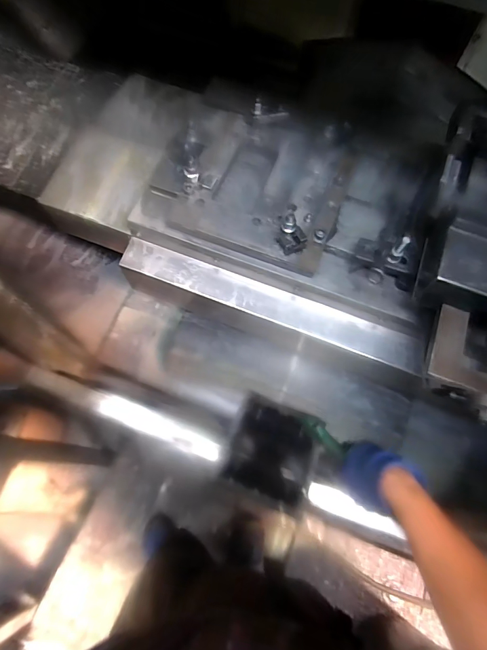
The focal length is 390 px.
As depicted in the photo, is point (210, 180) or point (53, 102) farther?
point (53, 102)

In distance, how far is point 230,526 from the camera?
1.189 m

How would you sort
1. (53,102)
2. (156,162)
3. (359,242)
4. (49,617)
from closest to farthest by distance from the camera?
(359,242) → (156,162) → (53,102) → (49,617)

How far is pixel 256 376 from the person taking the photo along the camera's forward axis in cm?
100.3

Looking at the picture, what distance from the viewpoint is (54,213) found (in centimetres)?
93.6

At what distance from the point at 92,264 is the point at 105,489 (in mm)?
737

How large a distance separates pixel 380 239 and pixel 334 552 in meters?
0.946

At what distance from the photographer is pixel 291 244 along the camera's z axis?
2.520ft

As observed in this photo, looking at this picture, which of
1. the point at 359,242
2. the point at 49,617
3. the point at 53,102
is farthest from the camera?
the point at 49,617

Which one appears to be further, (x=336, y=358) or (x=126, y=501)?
(x=126, y=501)

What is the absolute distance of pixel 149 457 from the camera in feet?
4.217

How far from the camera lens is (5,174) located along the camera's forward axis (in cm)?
96.1

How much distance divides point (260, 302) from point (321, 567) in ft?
2.828

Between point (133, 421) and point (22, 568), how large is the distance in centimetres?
59.6

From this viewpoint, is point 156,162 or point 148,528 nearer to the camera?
point 156,162

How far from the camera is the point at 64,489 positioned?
133.6 cm

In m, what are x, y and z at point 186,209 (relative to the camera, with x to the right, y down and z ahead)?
(-0.119, -0.239, 0.803)

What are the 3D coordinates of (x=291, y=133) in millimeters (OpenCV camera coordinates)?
(112, -444, 896)

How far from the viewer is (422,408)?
3.461 ft

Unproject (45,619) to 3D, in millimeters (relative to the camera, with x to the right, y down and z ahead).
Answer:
(-587, 874, 1146)

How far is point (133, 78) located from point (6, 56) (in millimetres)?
397

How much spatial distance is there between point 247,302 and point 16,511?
1.091 meters

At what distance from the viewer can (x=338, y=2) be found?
54.19 inches
